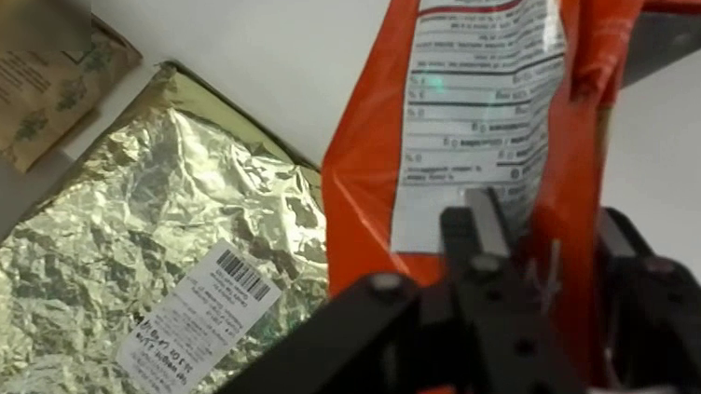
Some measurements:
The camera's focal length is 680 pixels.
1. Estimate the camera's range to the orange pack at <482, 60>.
roughly 16.8 centimetres
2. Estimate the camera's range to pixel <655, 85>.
roughly 24.5 centimetres
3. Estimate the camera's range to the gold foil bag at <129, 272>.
roughly 50.5 centimetres
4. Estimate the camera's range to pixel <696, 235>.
roughly 29.8 centimetres
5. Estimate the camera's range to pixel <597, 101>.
roughly 13.8 centimetres
